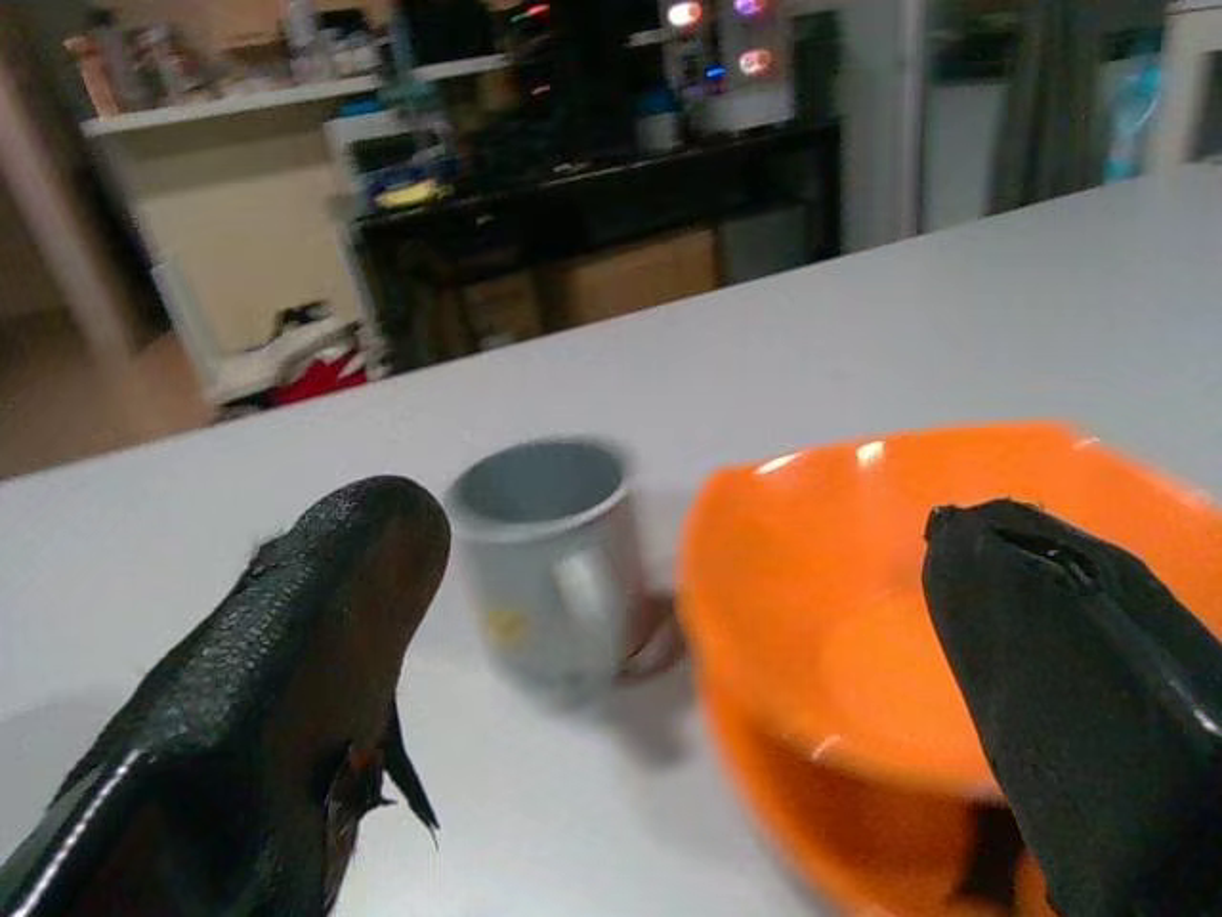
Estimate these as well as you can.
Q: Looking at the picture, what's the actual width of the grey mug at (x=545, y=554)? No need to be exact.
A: The grey mug at (x=545, y=554): about 7 cm.
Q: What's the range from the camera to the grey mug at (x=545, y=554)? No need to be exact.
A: 28 cm.
